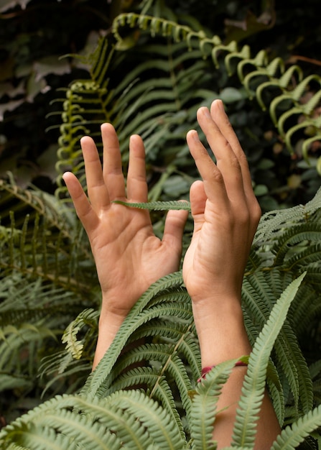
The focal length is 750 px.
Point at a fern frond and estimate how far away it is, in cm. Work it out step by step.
Position in the image: (260, 370)
Opposite edges: (237, 443), (303, 274)
Apparent size = √((303 − 237)² + (443 − 274)²) = 181 px
Physical size ≈ 15.6 cm
Depth = focal length × physical size ÷ apparent size = 750 × 15.6 ÷ 181 = 64.6 cm
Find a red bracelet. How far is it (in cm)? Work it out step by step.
Position in the image: (210, 367)
Opposite edges: (200, 374), (246, 362)
Apparent size = √((246 − 200)² + (374 − 362)²) = 48 px
Physical size ≈ 4.7 cm
Depth = focal length × physical size ÷ apparent size = 750 × 4.7 ÷ 48 = 73.4 cm
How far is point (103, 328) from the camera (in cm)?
89.4
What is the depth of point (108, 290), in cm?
89.2
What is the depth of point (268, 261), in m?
0.914
